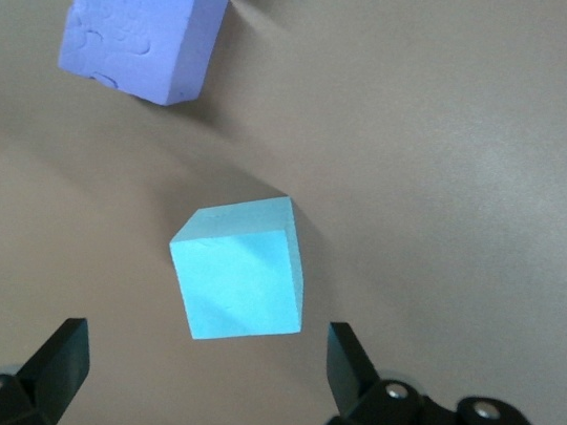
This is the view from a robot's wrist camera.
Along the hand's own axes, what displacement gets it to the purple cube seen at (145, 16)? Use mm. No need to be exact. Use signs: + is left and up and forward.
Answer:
(30, 139, 32)
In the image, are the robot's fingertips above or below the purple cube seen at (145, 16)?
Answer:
below
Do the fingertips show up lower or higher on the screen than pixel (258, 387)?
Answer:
higher
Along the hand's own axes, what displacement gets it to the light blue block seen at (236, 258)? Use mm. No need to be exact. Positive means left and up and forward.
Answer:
(-11, 23, 45)
